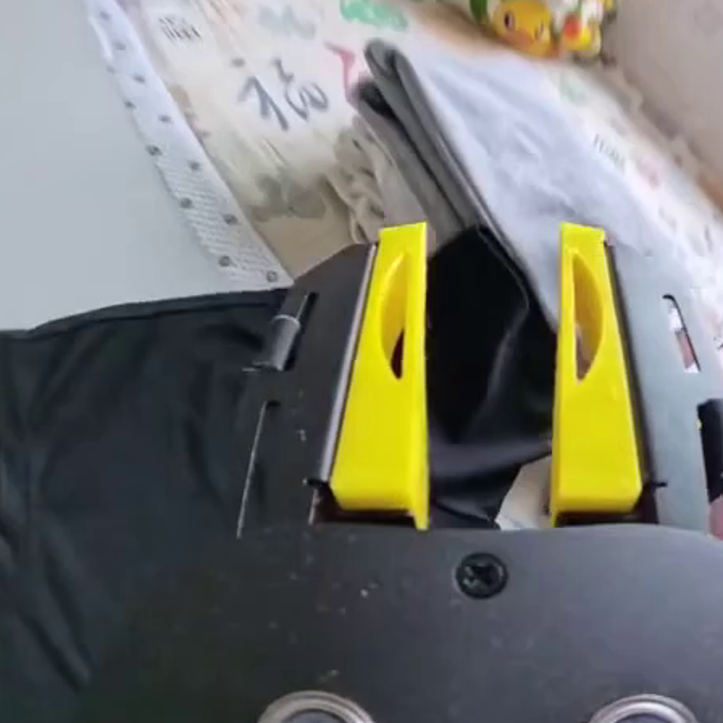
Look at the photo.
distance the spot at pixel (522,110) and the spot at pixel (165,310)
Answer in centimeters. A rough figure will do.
They're about 34 cm apart.
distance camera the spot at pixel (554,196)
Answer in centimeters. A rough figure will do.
Roughly 33 cm from the viewpoint.
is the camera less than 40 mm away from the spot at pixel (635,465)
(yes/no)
no
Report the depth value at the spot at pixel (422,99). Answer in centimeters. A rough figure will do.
It's roughly 29 cm from the lens.
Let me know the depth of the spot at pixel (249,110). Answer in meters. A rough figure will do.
Maybe 0.40 m.
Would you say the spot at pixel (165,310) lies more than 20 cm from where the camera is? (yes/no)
yes
